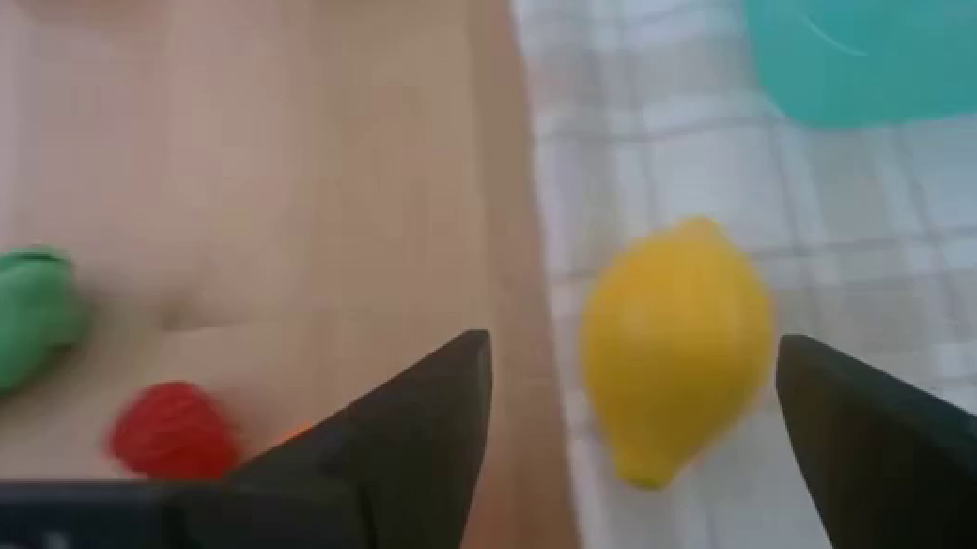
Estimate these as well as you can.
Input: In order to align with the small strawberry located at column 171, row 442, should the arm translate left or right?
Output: left
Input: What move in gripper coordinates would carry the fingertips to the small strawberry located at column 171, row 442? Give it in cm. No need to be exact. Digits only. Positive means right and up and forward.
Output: -11, -3, 2
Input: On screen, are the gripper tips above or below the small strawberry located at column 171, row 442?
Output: above
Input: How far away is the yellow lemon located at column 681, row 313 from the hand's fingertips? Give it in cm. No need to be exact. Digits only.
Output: 2
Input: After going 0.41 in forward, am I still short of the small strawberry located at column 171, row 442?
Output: yep
